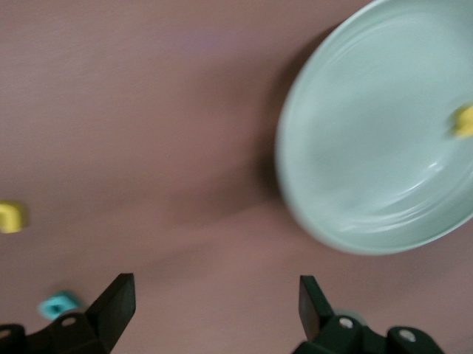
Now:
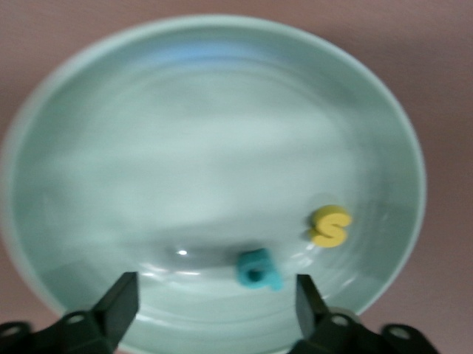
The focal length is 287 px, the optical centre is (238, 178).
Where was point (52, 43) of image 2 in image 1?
[283, 43]
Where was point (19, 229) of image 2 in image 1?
[282, 164]
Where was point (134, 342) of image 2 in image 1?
[347, 244]
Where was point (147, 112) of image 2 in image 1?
[342, 69]
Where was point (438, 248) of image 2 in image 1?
out of view
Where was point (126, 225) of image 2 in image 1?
[329, 156]
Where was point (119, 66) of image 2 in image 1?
[337, 40]
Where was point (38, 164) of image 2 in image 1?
[290, 117]
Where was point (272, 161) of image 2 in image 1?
[420, 83]
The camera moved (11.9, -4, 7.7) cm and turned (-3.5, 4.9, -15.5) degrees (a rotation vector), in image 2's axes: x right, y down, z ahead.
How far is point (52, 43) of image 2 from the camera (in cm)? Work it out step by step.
Same point in image 1: (283, 43)
Lens distortion: small
Corrected for the turn = (283, 43) rotated by (3.5, -4.9, 15.5) degrees = (297, 38)
Parallax in x = 297 − 52 = 245 px
Pixels from centre = 297 − 238 = 59 px
Depth = (focal length × move right − pixels from centre × move ahead) ÷ parallax = (287 × 11.9 − 59 × 7.7) ÷ 245 = (3415.3 − 454.3) ÷ 245 = 2961 ÷ 245 = 12.1 cm
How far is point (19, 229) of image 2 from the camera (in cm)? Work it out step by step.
Same point in image 1: (282, 164)
Lens distortion: small
Corrected for the turn = (282, 164) rotated by (3.5, -4.9, 15.5) degrees = (262, 156)
Parallax in x = 262 − 19 = 243 px
Pixels from centre = 262 − 238 = 24 px
Depth = (focal length × move right − pixels from centre × move ahead) ÷ parallax = (287 × 11.9 − 24 × 7.7) ÷ 243 = (3415.3 − 184.8) ÷ 243 = 3230.5 ÷ 243 = 13.3 cm
